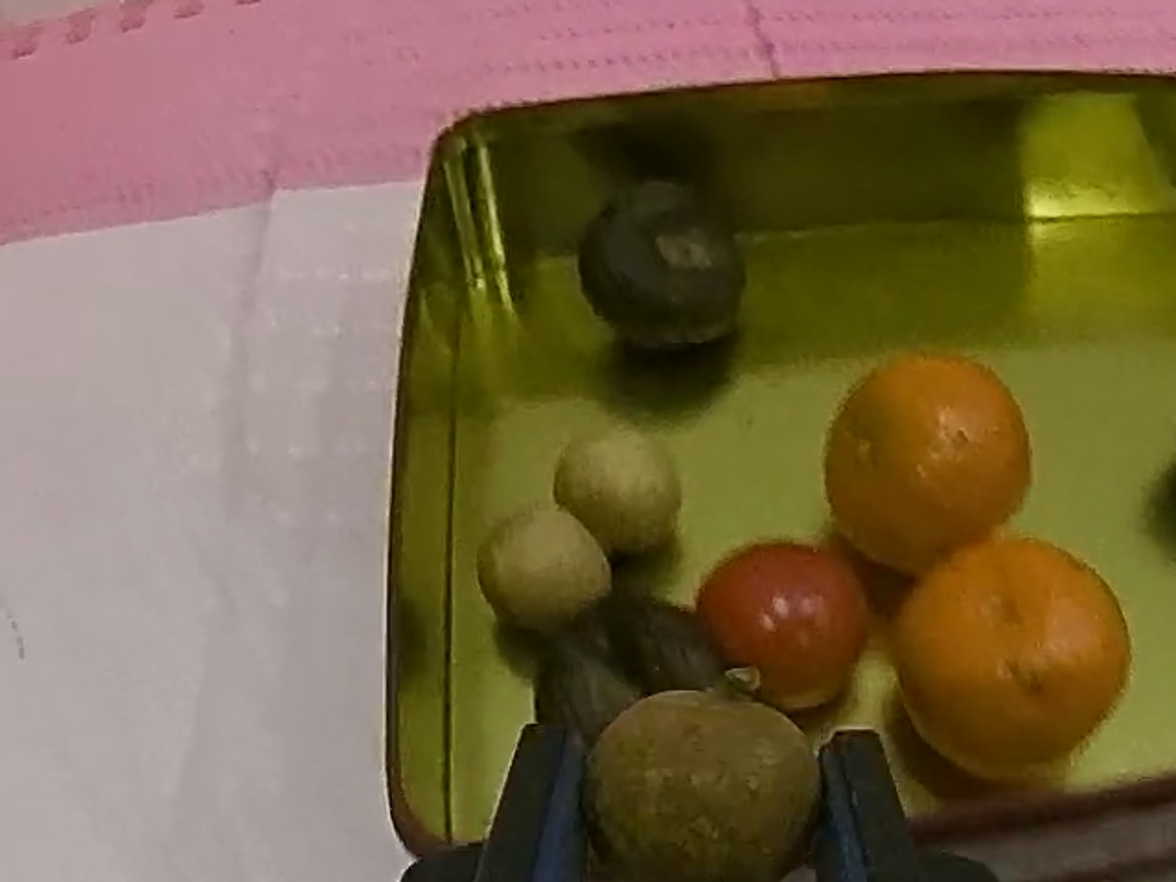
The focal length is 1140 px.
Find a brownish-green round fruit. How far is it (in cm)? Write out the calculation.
Pixel: (703, 785)
Endpoints: (588, 795), (818, 795)
Span in pixels = 818 − 588 = 230 px
Actual span ≈ 2.3 cm
Depth = focal length × actual span ÷ span in pixels = 1140 × 2.3 ÷ 230 = 11.4 cm
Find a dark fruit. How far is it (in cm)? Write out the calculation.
Pixel: (663, 271)
Endpoints: (661, 181), (661, 348)
Span in pixels = 348 − 181 = 167 px
Actual span ≈ 3.9 cm
Depth = focal length × actual span ÷ span in pixels = 1140 × 3.9 ÷ 167 = 26.6 cm
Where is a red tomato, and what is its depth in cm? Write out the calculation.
Pixel: (784, 612)
Endpoints: (731, 554), (849, 673)
Span in pixels = √((849 − 731)² + (673 − 554)²) = 168 px
Actual span ≈ 2.9 cm
Depth = focal length × actual span ÷ span in pixels = 1140 × 2.9 ÷ 168 = 19.7 cm
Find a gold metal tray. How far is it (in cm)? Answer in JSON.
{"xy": [1092, 236], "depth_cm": 29.2}
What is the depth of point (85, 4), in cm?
40.0
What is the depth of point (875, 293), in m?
0.280
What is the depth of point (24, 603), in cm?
22.6
